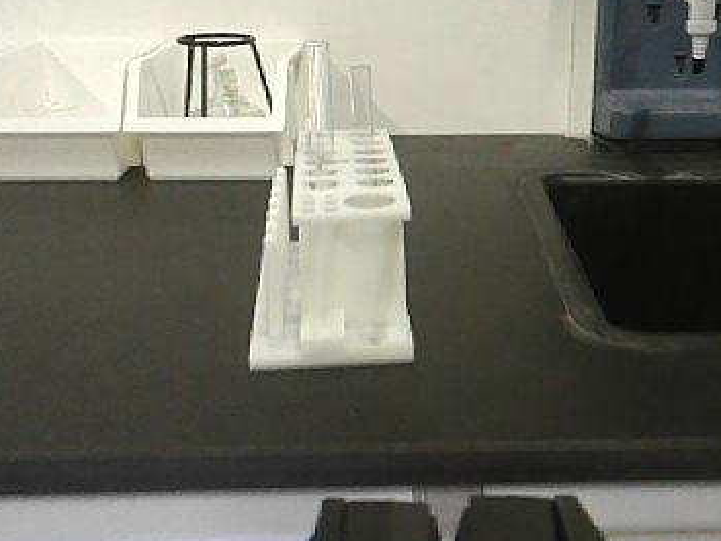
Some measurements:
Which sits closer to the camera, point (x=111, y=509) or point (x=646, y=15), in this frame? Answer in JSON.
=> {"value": "point (x=111, y=509)"}
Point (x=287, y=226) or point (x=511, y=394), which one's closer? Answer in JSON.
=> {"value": "point (x=511, y=394)"}
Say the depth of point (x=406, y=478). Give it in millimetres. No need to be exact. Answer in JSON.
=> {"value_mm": 524}
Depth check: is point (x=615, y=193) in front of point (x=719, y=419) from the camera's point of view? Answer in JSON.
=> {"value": false}
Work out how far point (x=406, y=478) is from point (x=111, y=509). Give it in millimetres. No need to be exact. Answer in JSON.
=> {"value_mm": 155}
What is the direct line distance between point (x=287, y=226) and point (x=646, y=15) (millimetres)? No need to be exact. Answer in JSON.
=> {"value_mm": 612}
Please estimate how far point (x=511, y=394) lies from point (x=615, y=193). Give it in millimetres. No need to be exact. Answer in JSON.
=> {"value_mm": 497}
